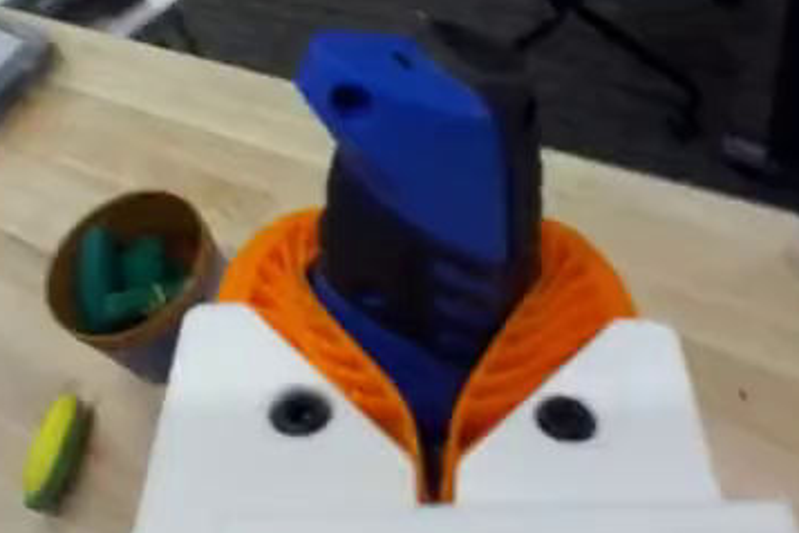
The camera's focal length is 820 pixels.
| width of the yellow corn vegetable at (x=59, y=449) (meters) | 0.042 |
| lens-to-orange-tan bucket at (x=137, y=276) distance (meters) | 0.706 |
